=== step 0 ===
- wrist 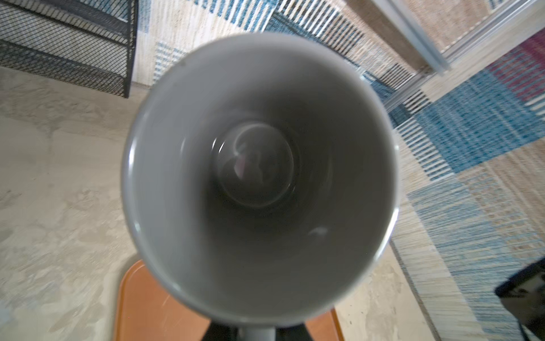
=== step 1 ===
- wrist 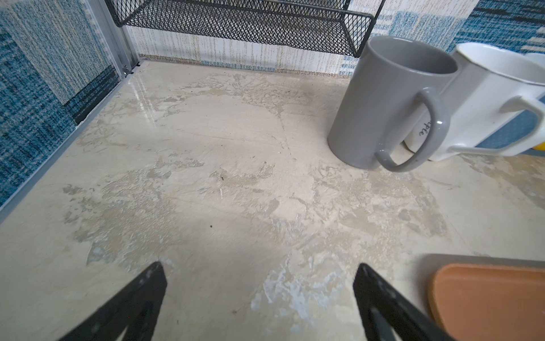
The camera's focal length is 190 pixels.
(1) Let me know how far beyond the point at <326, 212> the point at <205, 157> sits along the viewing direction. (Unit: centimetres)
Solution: 3.3 centimetres
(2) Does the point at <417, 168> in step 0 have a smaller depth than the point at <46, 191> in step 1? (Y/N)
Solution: N
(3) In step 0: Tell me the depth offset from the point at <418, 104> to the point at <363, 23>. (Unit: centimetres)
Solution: -18.9 centimetres
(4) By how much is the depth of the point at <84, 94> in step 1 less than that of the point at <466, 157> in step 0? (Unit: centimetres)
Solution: 22.4 centimetres
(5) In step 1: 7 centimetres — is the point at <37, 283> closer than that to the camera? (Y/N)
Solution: N
